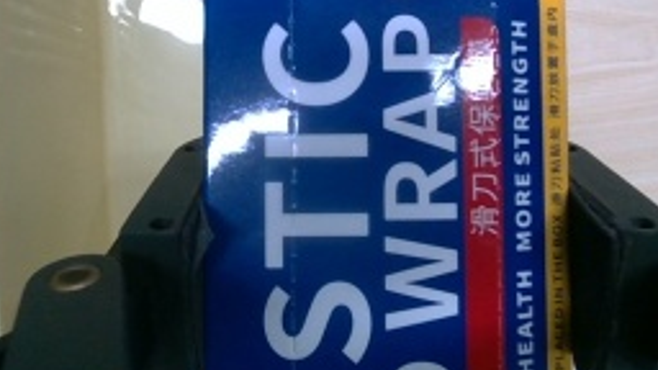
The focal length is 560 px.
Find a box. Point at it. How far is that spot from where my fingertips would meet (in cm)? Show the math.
Where the fingertips would meet: at (366, 176), depth ≈ 11.4 cm
Box: at (389, 132), depth ≈ 8.2 cm
Forward = object depth − fingertip depth = 8.2 − 11.4 = -3.2 cm
Right of the fingertips ≈ 0.1 cm
Down from the fingertips ≈ -0.8 cm
Straight-line distance = √(forward² + right² + down²) = √((-3.2)² + 0.1² + (-0.8)²) = 3.3 cm
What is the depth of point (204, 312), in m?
0.080
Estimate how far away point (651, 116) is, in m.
0.407
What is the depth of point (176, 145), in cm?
35.6
